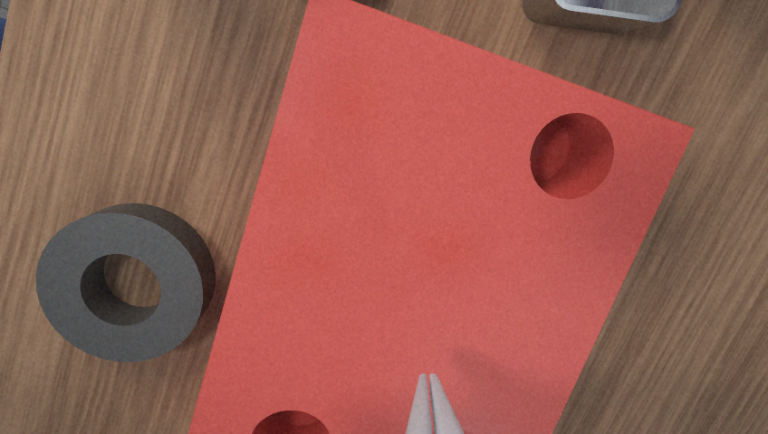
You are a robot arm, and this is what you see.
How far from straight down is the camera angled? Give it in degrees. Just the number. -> 14
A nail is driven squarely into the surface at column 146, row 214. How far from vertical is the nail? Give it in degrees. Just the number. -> 89
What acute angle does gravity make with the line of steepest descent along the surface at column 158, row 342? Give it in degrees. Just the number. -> 90
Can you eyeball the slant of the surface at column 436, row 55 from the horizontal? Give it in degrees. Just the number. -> 0
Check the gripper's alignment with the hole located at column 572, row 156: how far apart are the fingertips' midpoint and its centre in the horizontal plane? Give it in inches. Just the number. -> 4
